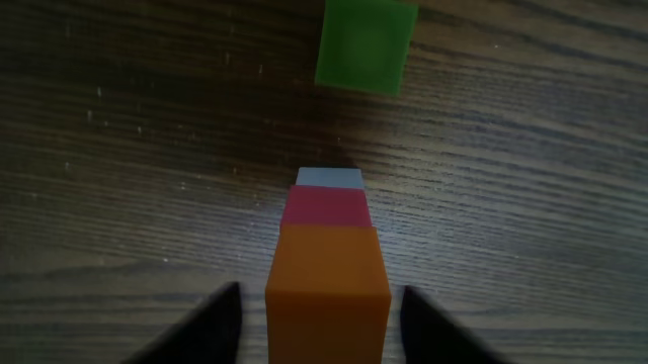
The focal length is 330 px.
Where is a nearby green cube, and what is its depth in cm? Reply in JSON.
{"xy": [366, 46], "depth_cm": 9.4}
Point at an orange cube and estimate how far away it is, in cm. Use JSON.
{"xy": [328, 265], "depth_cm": 7.8}
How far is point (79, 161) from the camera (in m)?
0.140
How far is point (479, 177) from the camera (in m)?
0.137
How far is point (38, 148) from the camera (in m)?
0.138
